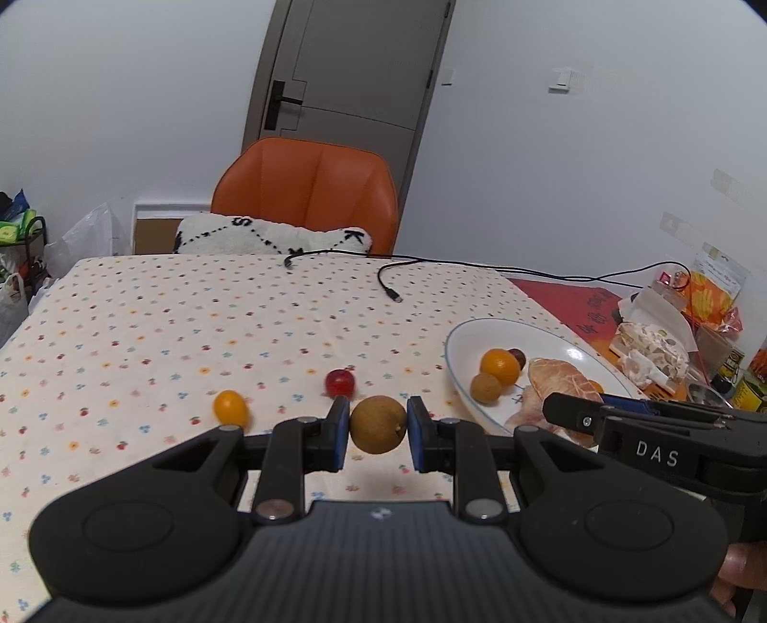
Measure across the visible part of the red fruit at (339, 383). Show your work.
Actual size ≈ 2.3 cm
Opposite edges: (324, 382), (354, 384)
Size in the image = √((354 − 324)² + (384 − 382)²) = 30 px
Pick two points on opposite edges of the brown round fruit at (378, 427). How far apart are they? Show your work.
Actual size ≈ 2.4 cm
Opposite edges: (378, 396), (378, 454)
Size in the image = 454 − 396 = 58 px
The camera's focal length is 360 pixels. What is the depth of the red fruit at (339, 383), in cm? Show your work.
Depth = focal length × actual size / size in the image = 360 × 2.3 / 30 = 27.6 cm
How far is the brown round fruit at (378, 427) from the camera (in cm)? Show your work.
Depth = focal length × actual size / size in the image = 360 × 2.4 / 58 = 14.9 cm
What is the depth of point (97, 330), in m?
0.260
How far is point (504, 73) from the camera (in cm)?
115.4
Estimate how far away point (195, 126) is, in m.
1.261
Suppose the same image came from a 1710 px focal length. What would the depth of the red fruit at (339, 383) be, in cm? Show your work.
Depth = focal length × actual size / size in the image = 1710 × 2.3 / 30 = 131.1 cm
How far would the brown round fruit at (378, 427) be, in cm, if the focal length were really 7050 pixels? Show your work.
Depth = focal length × actual size / size in the image = 7050 × 2.4 / 58 = 291.7 cm
